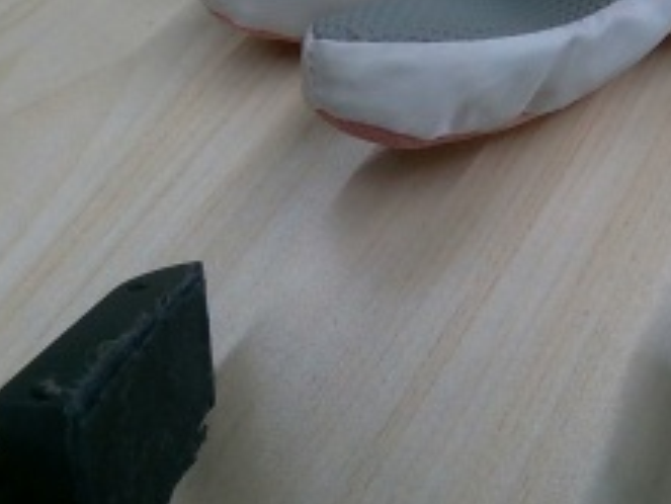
Query: What's the depth to the palm-up glove seen at column 496, row 34? No need to be exact.
Result: The depth is 10 cm.
Query: What's the depth to the spot at pixel column 508, row 95? No need to be exact.
Result: The depth is 11 cm.
Query: What's the depth to the spot at pixel column 584, row 204? No need to be exact.
Result: The depth is 12 cm.
Query: What's the depth to the spot at pixel column 286, row 28? No need to be exact.
Result: The depth is 13 cm.
Query: What's the depth to the spot at pixel column 605, row 289? No need to be exact.
Result: The depth is 11 cm.
Query: What's the depth to the spot at pixel column 223, row 241? No need to be exact.
Result: The depth is 12 cm.
Query: Tell me the distance from the camera to the spot at pixel column 292, row 238. No need to be exact.
Result: The spot at pixel column 292, row 238 sits about 12 cm away.
